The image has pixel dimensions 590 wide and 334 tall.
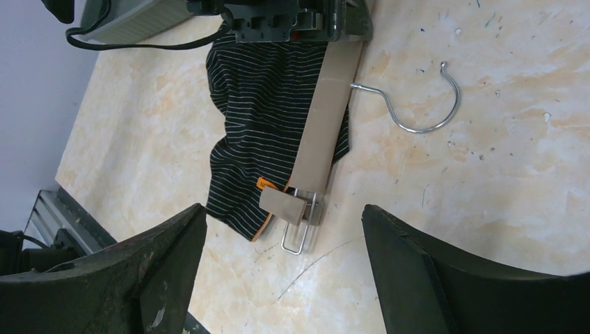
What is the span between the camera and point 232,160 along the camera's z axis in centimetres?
28.8

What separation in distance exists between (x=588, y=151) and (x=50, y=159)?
2.916 feet

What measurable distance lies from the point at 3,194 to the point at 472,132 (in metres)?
0.866

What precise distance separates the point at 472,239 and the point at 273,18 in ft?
0.598

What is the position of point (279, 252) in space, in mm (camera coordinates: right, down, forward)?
(-14, 72, 260)

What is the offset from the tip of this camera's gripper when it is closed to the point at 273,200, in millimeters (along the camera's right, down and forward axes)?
(-14, 5, 102)

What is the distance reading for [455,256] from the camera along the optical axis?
83 mm

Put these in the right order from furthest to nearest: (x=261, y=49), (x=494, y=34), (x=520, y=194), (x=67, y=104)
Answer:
(x=67, y=104)
(x=261, y=49)
(x=494, y=34)
(x=520, y=194)

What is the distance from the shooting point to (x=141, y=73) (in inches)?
19.97

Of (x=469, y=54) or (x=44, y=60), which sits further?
(x=44, y=60)

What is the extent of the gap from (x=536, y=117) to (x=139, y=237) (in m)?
0.215

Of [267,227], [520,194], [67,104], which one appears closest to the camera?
[520,194]

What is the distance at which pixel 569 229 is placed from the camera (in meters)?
0.156

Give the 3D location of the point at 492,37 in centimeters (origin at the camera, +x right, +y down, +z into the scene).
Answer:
(13.1, -8.7, 19.8)

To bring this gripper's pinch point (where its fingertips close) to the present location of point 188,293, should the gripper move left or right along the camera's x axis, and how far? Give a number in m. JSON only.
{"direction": "left", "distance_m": 0.039}

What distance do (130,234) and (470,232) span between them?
0.410 m

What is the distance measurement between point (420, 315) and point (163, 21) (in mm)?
501

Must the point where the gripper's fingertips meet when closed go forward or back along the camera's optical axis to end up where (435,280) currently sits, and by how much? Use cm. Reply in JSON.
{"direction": "back", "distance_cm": 7.2}

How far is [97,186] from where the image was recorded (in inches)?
20.17

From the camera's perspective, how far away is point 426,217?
0.198 metres

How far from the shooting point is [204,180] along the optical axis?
13.48 inches

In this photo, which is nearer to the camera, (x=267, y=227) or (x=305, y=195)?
(x=305, y=195)

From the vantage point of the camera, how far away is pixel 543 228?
16.2cm

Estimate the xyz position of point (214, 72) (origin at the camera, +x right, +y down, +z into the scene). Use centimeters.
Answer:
(-8.8, -10.6, 32.7)

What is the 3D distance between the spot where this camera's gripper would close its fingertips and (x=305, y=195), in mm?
95

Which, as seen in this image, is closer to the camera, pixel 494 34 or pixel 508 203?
pixel 508 203

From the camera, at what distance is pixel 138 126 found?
1.537 ft
